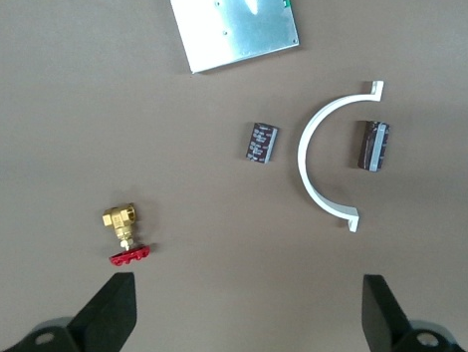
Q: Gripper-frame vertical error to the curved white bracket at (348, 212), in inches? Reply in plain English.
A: Go 2.0 inches down.
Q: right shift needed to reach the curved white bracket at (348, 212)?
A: yes
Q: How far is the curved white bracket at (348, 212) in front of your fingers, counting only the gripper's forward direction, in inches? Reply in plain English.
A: The curved white bracket at (348, 212): 13.6 inches.
